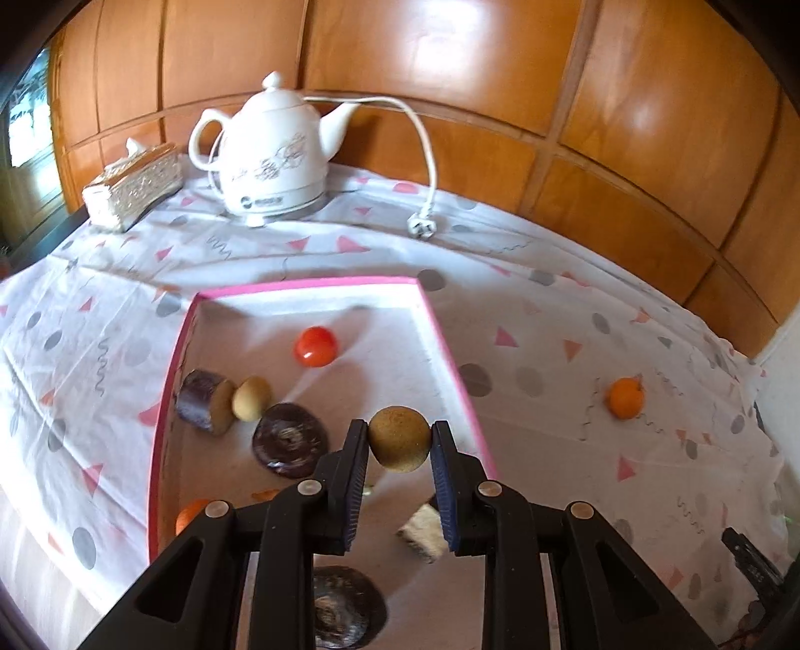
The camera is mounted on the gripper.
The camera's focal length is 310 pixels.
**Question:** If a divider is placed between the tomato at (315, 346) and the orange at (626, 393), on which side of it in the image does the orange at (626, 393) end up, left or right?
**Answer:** Right.

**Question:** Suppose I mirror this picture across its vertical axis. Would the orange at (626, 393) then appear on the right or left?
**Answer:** Left.

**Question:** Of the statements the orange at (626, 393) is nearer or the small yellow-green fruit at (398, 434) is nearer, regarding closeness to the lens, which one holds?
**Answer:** The small yellow-green fruit is nearer.

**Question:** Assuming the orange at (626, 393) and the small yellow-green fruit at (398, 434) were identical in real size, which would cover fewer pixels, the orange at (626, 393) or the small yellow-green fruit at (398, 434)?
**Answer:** The orange.

